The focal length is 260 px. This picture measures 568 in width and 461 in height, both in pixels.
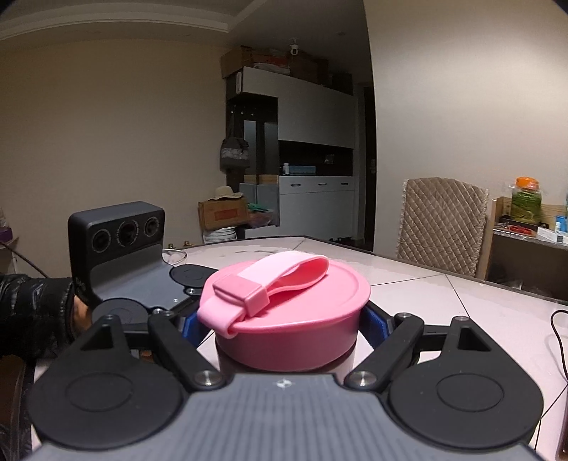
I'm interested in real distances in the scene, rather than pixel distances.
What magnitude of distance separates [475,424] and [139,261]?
0.224 metres

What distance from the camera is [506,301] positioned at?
1.089 feet

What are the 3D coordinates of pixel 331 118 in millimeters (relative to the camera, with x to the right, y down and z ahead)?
(510, -1332, 2690)

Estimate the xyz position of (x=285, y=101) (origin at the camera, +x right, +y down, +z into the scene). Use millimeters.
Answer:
(6, -1321, 2306)

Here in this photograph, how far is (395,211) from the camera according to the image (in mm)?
1348

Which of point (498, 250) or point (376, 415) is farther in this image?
point (498, 250)

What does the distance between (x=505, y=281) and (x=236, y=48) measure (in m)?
2.591

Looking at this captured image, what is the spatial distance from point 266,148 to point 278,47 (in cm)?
110.6

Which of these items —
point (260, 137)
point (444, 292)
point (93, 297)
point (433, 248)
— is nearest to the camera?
point (93, 297)

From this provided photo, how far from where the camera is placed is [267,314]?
0.102 metres

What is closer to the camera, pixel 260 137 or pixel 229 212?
pixel 229 212

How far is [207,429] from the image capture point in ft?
0.118

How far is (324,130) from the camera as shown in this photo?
2662 millimetres

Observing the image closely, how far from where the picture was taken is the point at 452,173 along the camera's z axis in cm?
104.7

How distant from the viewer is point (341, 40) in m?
1.966

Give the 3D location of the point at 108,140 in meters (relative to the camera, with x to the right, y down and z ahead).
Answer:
(-1.472, -0.823, 1.725)

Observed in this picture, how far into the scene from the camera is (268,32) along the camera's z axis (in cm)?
185.5

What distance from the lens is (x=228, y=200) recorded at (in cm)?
217.8

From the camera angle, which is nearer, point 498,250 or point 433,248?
point 498,250

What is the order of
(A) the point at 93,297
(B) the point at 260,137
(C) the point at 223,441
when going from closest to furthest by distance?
(C) the point at 223,441 → (A) the point at 93,297 → (B) the point at 260,137

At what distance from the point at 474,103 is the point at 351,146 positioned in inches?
85.16

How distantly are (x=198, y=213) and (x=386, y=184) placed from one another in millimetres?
1689

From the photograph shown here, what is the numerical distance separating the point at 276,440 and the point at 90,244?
0.168m
